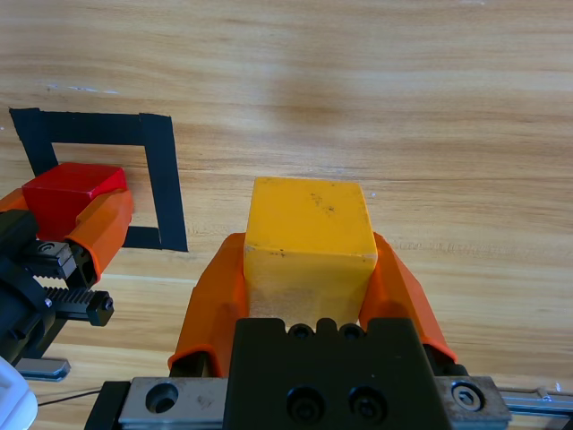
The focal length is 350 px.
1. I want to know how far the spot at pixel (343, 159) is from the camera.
22.1 centimeters.
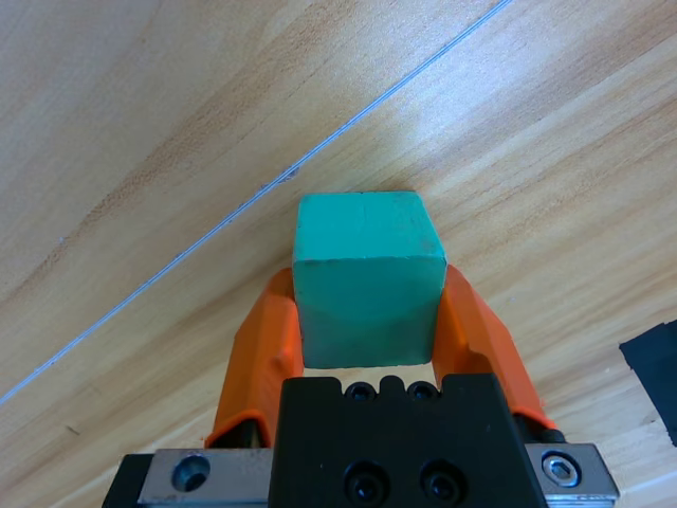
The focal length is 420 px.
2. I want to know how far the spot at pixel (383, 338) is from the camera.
12.0 centimeters.
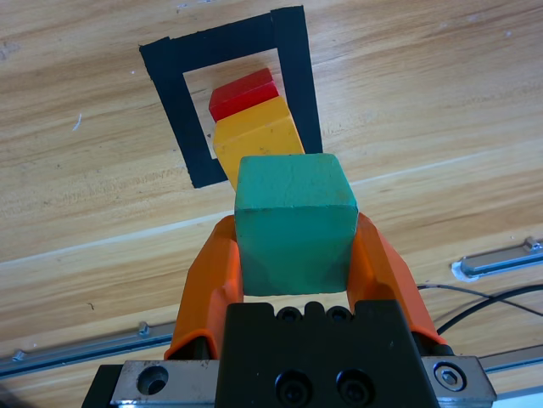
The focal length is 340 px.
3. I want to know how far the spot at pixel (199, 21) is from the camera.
19.8 centimeters.
